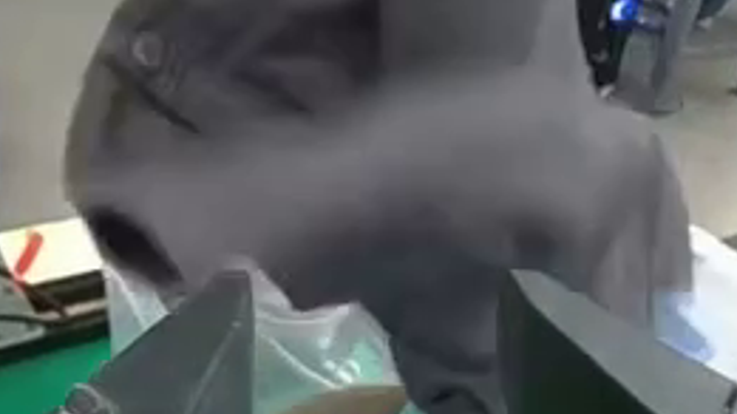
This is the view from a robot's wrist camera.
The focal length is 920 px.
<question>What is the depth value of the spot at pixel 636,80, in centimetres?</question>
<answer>Approx. 390.5 centimetres.</answer>
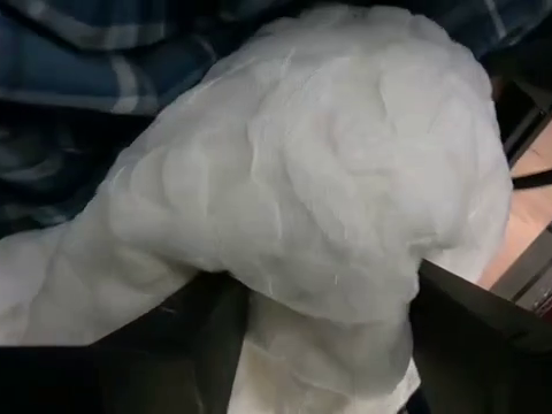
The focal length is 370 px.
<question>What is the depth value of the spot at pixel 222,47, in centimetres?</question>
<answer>Approx. 10.0 centimetres.</answer>
